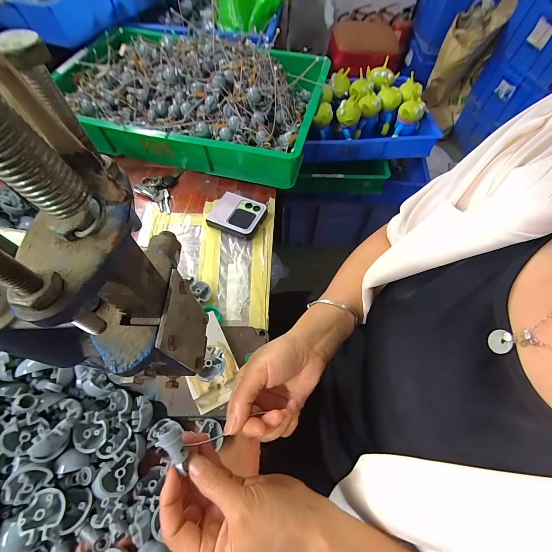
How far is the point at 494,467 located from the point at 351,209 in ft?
3.482

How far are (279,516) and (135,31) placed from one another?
1105 millimetres

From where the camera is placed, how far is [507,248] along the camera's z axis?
0.198m

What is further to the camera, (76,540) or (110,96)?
(110,96)

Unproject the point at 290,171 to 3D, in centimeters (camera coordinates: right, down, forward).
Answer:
(2.6, -19.2, 49.8)

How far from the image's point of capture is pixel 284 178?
1.680 ft

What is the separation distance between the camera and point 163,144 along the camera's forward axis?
529mm

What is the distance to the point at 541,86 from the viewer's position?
1.510m

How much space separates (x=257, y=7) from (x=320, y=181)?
1.975ft

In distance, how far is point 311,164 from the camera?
89.1 cm

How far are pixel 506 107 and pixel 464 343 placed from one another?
90.98 inches

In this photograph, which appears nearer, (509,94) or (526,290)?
(526,290)

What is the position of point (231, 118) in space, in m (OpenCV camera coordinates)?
(-0.083, -0.292, 0.507)

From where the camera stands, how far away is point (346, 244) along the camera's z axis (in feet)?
4.254

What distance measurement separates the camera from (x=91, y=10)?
2.398ft

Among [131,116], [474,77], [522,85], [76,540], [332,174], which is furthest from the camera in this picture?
[474,77]

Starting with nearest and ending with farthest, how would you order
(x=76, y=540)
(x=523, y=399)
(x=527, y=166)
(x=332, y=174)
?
(x=523, y=399) → (x=527, y=166) → (x=76, y=540) → (x=332, y=174)

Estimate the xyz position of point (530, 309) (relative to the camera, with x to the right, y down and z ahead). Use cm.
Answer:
(16.7, 2.2, 17.9)

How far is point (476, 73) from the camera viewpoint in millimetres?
1967

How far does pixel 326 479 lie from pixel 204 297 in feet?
1.096

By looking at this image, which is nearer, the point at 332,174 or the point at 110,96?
the point at 110,96

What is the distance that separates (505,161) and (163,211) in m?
0.494

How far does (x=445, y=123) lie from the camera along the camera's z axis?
213.6 centimetres
